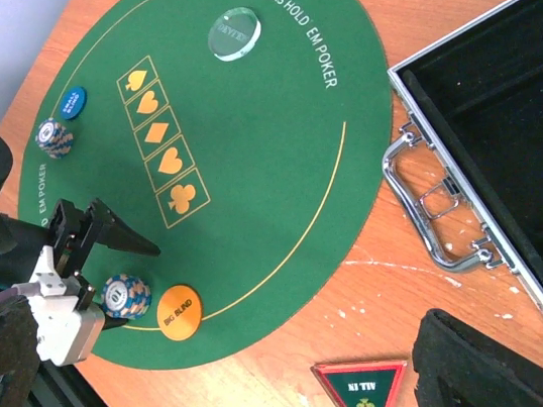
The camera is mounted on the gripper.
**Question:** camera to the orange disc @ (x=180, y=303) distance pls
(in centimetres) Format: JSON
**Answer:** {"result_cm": 36.7}

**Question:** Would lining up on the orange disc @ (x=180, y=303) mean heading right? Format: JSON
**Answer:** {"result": false}

